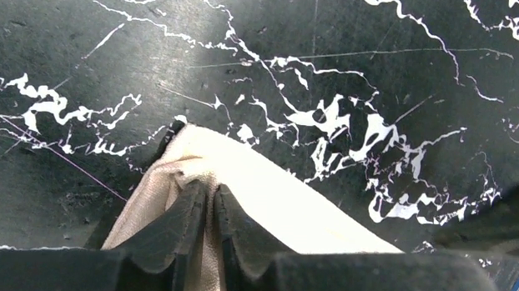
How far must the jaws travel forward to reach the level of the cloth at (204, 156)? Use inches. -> 0.3 in
